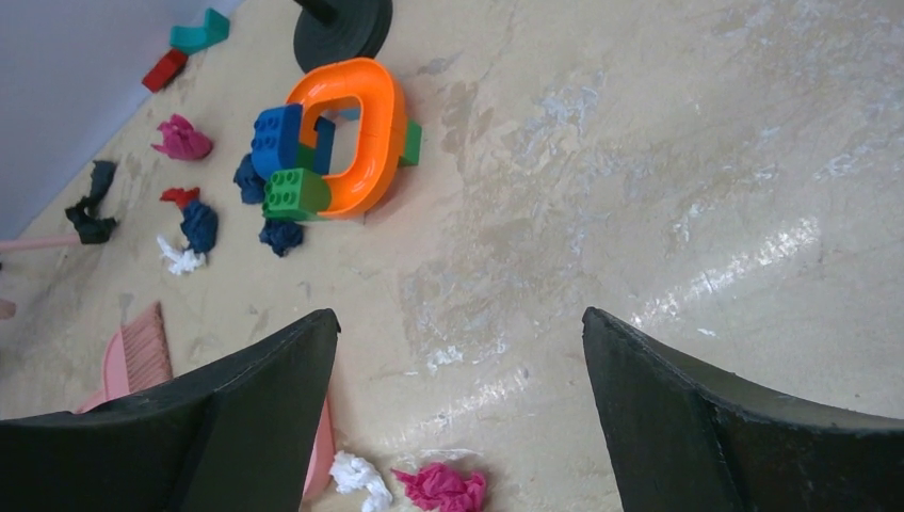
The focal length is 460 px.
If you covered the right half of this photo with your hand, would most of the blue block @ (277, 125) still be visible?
yes

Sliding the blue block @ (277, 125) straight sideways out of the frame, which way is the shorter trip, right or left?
left

